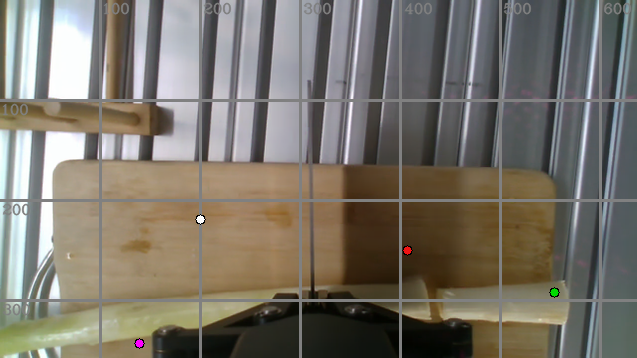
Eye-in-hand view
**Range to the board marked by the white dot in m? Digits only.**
0.304

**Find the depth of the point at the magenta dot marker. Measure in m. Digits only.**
0.306

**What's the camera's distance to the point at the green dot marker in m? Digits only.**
0.284

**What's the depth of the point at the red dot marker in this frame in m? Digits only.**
0.297

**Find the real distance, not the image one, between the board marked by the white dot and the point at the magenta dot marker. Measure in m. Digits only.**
0.094

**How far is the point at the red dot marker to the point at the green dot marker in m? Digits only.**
0.094

